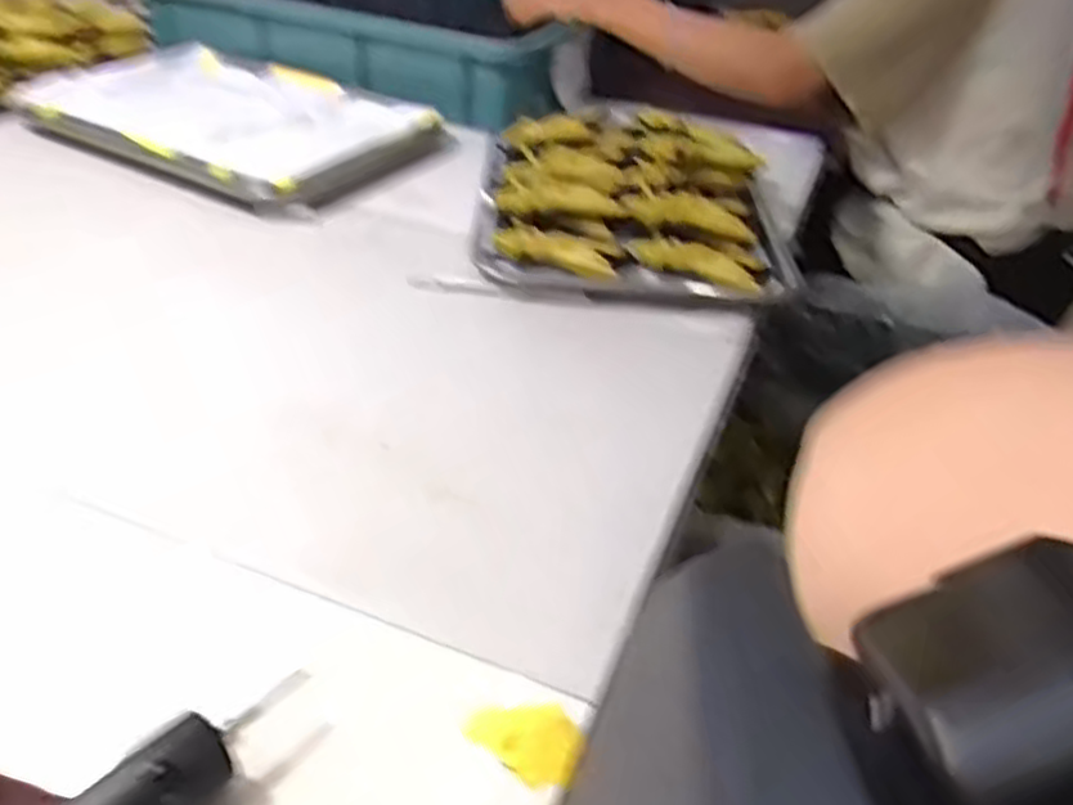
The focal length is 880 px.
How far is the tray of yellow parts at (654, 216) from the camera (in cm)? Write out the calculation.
Edge pixels: (471, 249), (796, 265)
Physical span ~ 28.5 cm
Apparent span = sqrt((796 - 471)**2 + (265 - 249)**2) = 325 px
Distance from the camera = focal length * physical span / apparent span = 880 * 28.5 / 325 = 77.2 cm
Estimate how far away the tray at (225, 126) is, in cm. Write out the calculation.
Edge pixels: (9, 94), (443, 137)
Physical span ~ 43.1 cm
Apparent span = sqrt((443 - 9)**2 + (137 - 94)**2) = 436 px
Distance from the camera = focal length * physical span / apparent span = 880 * 43.1 / 436 = 87.0 cm
